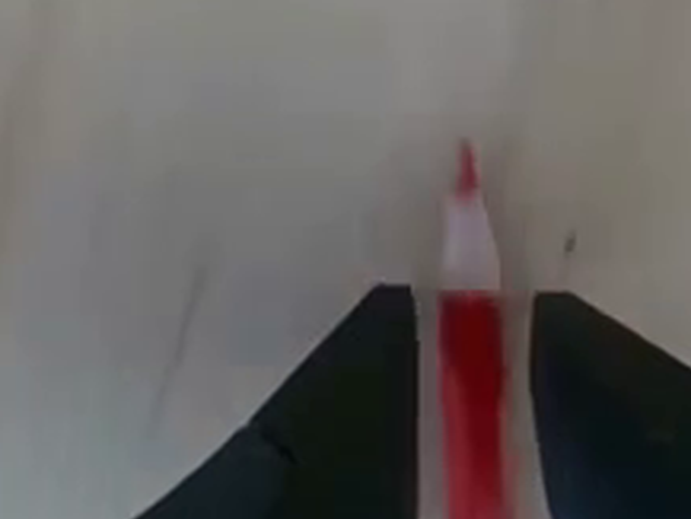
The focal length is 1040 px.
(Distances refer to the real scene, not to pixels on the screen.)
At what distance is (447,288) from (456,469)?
2.0 cm

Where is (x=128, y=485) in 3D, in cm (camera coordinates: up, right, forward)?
(-2.3, -2.2, 10.8)

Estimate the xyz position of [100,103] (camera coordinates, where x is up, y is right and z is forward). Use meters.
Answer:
(0.015, -0.023, 0.099)

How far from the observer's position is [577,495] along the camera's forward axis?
93 mm

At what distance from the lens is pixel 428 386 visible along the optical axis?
10.8 cm

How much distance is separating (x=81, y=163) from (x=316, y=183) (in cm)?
2.3

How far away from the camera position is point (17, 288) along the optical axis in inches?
4.08

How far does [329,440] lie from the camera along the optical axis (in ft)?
0.24

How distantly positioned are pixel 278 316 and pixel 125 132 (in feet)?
0.08

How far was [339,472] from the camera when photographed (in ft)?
0.23

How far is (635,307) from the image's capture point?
0.354ft

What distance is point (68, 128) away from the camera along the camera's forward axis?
0.10 metres

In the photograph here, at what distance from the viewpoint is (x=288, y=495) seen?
6.6cm

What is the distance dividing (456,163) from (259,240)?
0.02 metres

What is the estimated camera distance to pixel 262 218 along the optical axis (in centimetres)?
10.2

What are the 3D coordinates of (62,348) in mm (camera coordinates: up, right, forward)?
(-9, -28, 105)

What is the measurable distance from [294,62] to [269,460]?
4.4cm
